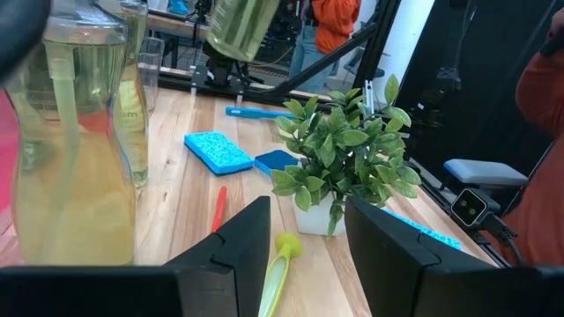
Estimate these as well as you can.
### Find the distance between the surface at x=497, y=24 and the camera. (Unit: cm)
Roughly 212.0 centimeters.

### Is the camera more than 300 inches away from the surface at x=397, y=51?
No.

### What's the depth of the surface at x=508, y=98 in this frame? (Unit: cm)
Roughly 202.0 centimeters.

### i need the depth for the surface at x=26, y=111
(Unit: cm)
Roughly 14.3 centimeters.

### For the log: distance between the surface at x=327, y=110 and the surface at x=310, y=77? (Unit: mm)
Roughly 99 millimeters.

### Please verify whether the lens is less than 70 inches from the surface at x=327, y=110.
Yes.

